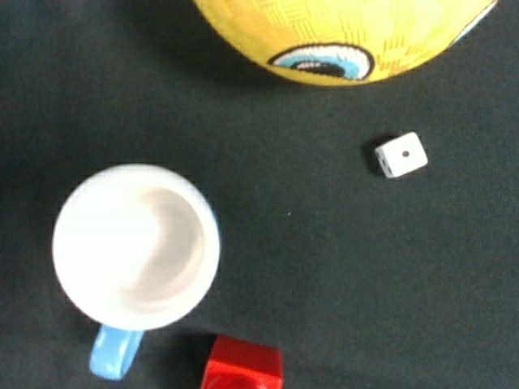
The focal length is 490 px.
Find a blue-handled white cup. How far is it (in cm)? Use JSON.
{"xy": [135, 247], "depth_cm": 22.6}
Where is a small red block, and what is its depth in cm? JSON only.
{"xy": [243, 366], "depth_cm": 20.3}
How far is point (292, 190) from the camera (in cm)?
23.7
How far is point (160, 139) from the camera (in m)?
0.237
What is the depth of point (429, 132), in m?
0.236
